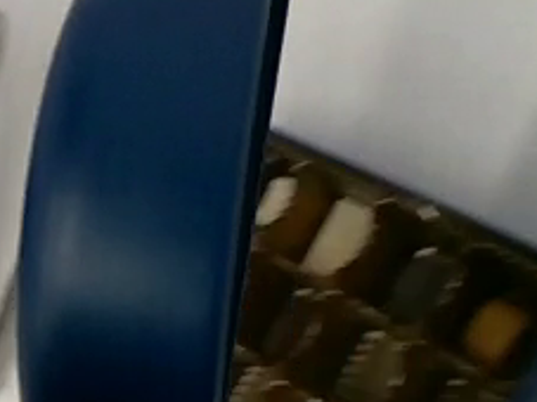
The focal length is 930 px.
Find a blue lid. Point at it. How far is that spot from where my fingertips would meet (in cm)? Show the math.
Where the fingertips would meet: at (123, 382), depth ≈ 14.9 cm
Blue lid: at (162, 81), depth ≈ 6.1 cm
Ahead = object depth - fingertip depth = 6.1 - 14.9 = -8.8 cm
Right of the fingertips ≈ 0.4 cm
Down from the fingertips ≈ -3.0 cm
Distance = sqrt(ahead^2 + right^2 + down^2) = sqrt((-8.8)^2 + 0.4^2 + (-3.0)^2) = 9.3 cm
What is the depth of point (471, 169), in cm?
40.8
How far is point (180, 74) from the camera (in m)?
0.061
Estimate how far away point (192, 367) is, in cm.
6.0
